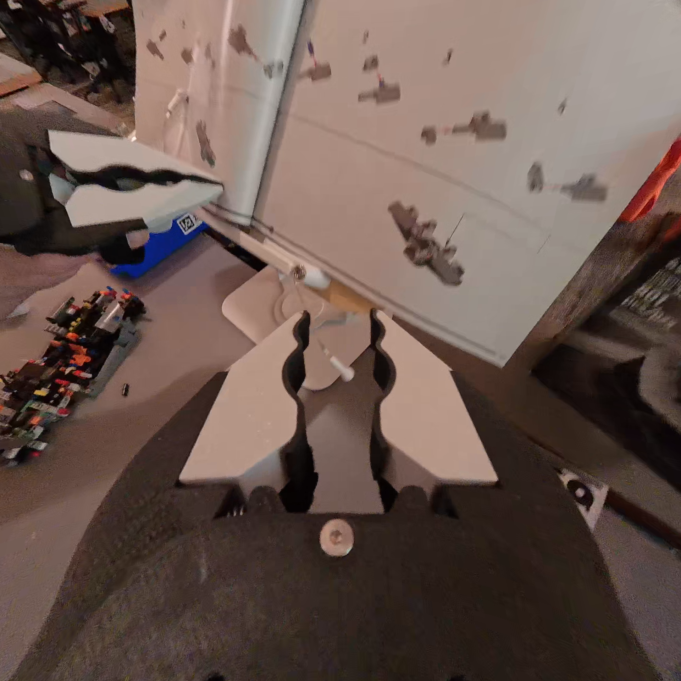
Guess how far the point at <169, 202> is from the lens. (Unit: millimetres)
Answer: Approx. 209 mm.
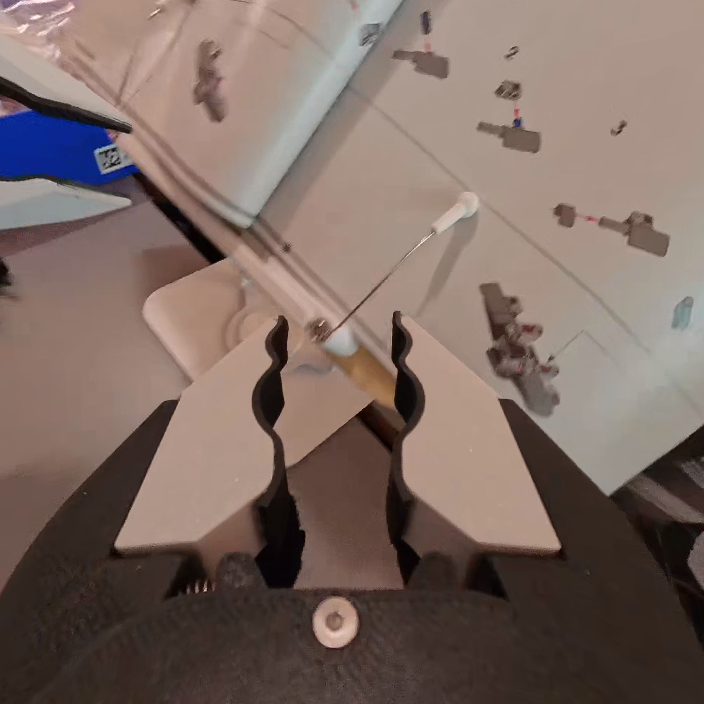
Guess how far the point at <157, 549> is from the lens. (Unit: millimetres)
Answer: Approx. 60 mm.
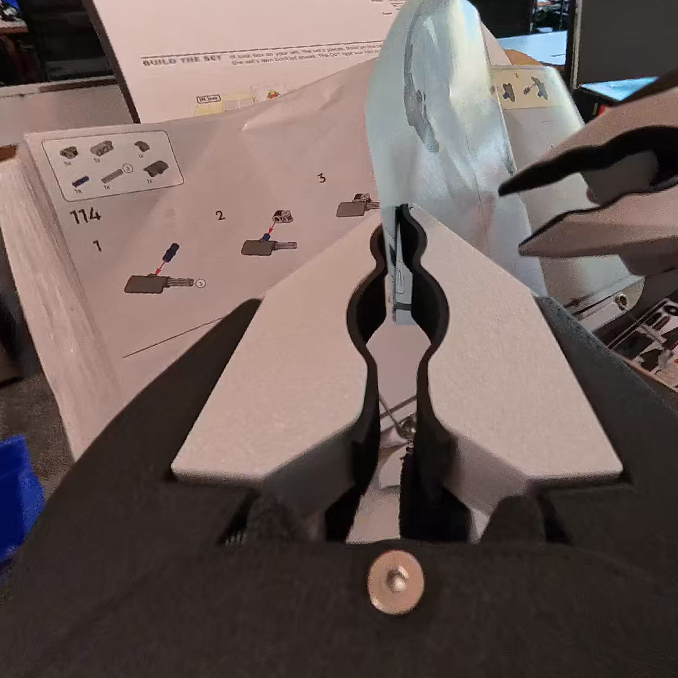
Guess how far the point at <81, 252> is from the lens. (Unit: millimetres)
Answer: Approx. 223 mm.
